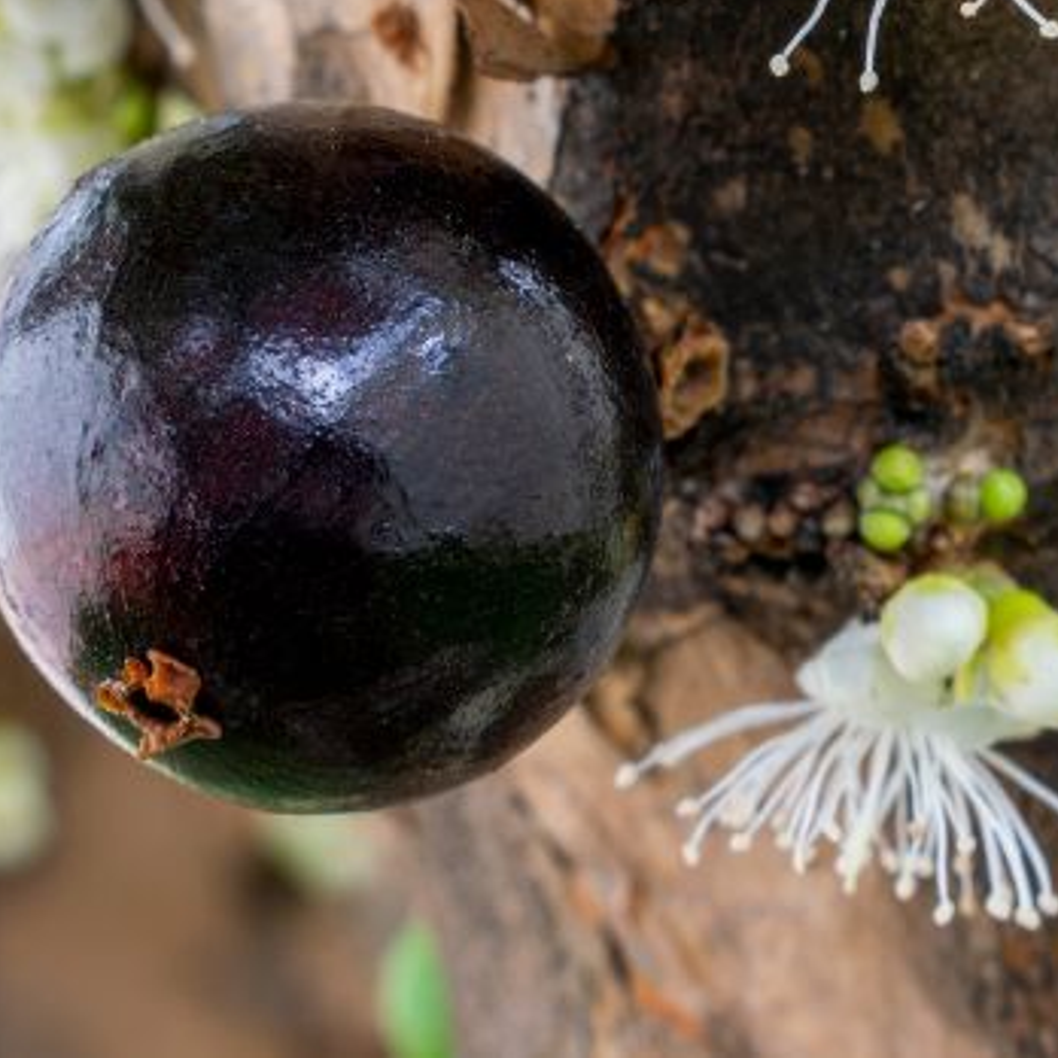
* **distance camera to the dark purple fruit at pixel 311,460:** 97 mm
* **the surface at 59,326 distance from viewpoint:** 99 mm
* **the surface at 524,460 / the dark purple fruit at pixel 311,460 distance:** 7 mm
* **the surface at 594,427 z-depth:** 101 mm
